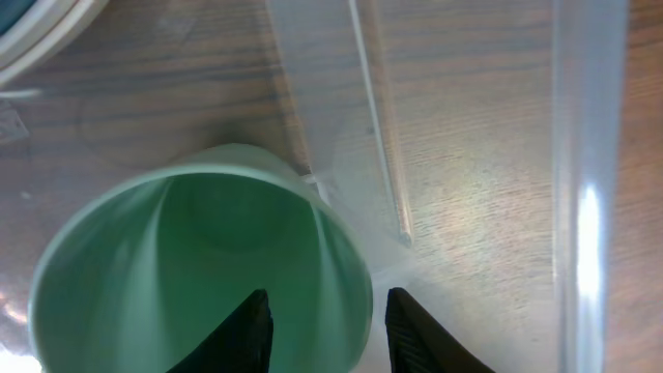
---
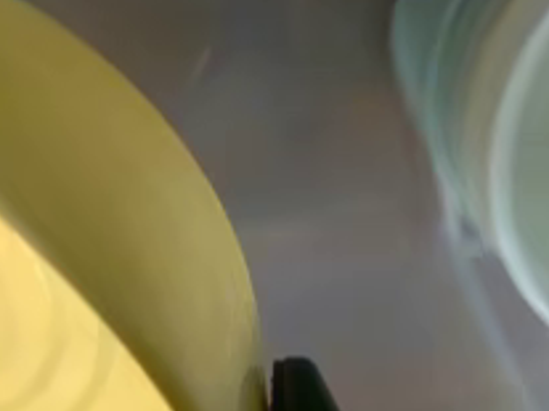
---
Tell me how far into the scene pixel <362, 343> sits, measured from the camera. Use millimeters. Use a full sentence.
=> Pixel <362, 343> is at a depth of 287 millimeters.
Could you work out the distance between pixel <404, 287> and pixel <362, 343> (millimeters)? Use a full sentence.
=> The direct distance between pixel <404, 287> and pixel <362, 343> works out to 23 millimeters.
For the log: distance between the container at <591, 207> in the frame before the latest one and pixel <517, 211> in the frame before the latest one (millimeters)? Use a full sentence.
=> The actual distance between the container at <591, 207> in the frame before the latest one and pixel <517, 211> in the frame before the latest one is close to 56 millimeters.
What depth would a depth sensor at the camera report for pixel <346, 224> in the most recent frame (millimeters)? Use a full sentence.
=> The depth at pixel <346, 224> in the most recent frame is 271 millimeters.
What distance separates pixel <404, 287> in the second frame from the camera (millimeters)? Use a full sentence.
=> The image puts pixel <404, 287> in the second frame at a depth of 281 millimeters.
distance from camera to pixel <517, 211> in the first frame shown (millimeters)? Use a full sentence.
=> Pixel <517, 211> in the first frame shown is at a depth of 205 millimeters.
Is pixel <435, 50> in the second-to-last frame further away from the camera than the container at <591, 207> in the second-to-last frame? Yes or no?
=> no
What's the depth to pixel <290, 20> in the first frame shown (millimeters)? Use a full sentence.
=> The depth of pixel <290, 20> in the first frame shown is 147 millimeters.
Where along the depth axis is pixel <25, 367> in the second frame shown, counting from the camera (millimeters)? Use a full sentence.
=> Relative to the camera, pixel <25, 367> in the second frame shown sits at a depth of 132 millimeters.
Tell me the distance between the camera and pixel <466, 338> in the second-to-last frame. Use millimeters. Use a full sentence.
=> The distance between the lens and pixel <466, 338> in the second-to-last frame is 228 millimeters.
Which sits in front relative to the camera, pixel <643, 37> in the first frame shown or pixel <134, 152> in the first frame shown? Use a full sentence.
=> Checking pixel <643, 37> in the first frame shown against pixel <134, 152> in the first frame shown, the one with less depth is pixel <134, 152> in the first frame shown.
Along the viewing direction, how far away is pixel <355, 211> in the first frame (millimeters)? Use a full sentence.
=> The range from the camera to pixel <355, 211> in the first frame is 182 millimeters.
